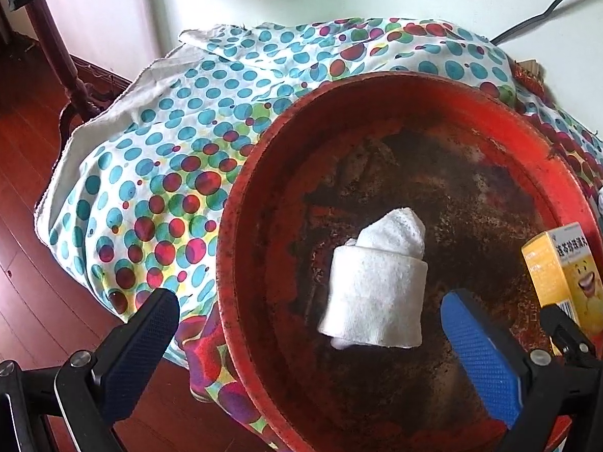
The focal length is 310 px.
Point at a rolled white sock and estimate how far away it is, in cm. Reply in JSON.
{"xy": [376, 288], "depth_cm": 15.0}
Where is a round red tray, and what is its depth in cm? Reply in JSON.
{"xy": [251, 171], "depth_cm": 18.2}
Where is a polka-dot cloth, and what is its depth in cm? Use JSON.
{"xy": [169, 161], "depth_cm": 33.5}
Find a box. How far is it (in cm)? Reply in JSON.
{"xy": [567, 278], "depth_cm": 17.5}
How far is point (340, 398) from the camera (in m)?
0.16
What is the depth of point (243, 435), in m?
0.60
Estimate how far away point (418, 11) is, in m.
0.37
